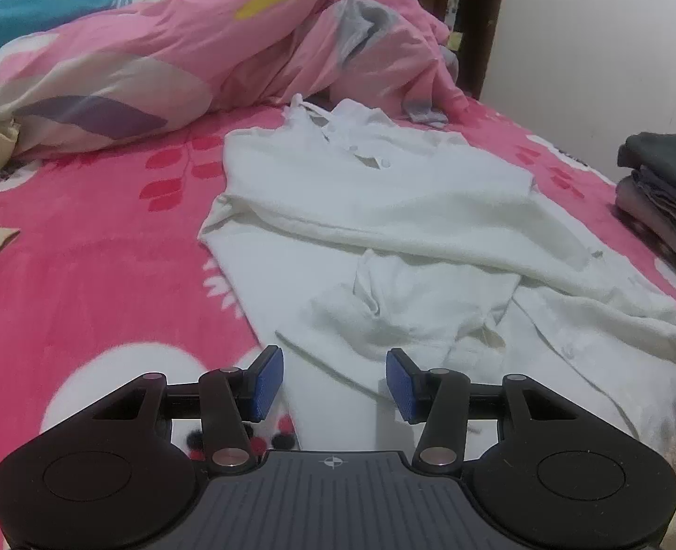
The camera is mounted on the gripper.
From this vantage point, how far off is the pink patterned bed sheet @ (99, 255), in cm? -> 22.2
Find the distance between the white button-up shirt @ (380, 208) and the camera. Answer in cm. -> 29.5
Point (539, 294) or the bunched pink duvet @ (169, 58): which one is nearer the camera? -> point (539, 294)
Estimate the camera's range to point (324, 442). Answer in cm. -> 14.3
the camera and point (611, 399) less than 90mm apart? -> no
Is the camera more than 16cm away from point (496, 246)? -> yes
